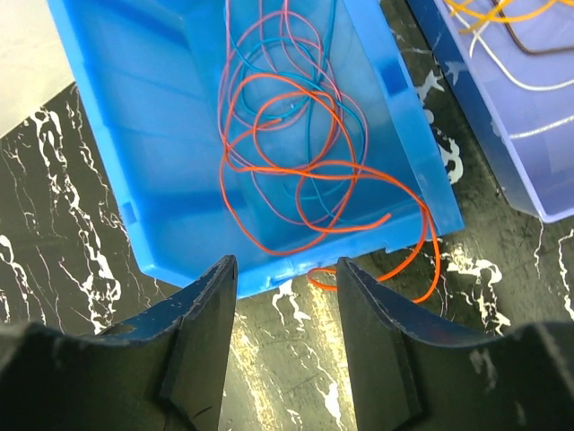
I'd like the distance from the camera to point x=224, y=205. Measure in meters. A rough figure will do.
0.25m.
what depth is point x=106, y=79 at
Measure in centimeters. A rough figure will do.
19cm.
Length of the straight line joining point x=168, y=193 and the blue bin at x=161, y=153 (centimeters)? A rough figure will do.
3cm.
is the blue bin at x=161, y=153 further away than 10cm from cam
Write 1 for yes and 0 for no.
1
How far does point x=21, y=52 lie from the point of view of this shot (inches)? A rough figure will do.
11in.
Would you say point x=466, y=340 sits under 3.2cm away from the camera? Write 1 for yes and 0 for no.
0
